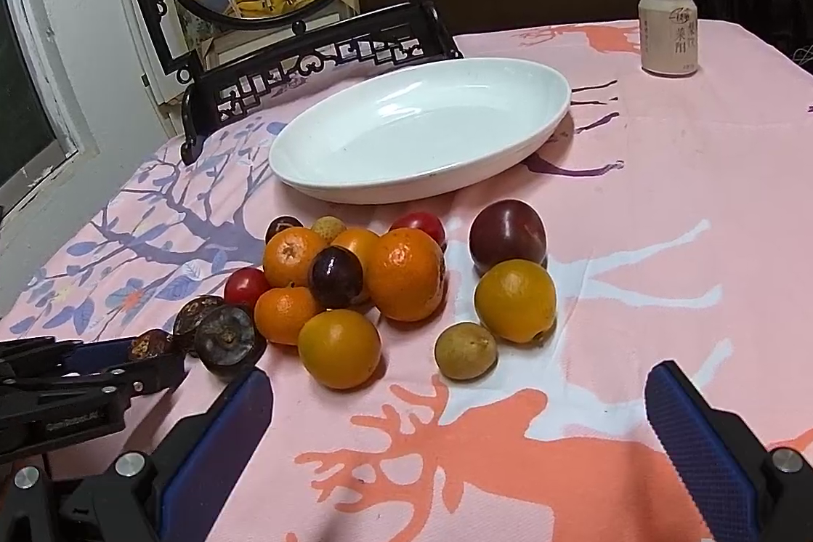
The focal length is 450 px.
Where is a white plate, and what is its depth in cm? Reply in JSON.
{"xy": [421, 131], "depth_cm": 38.9}
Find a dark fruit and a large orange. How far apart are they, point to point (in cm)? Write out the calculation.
Dark fruit: at (336, 272), depth ~ 19.9 cm
Large orange: at (405, 274), depth ~ 20.3 cm
Difference in the image plane ~ 3.1 cm
Depth difference = 20.3 - 19.9 = 0.4 cm
Total distance = sqrt(difference in the image plane**2 + depth difference**2) = sqrt(3.1**2 + 0.4**2) = 3.1 cm
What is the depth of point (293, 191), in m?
0.355
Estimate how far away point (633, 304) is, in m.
0.200
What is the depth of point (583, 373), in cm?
17.8
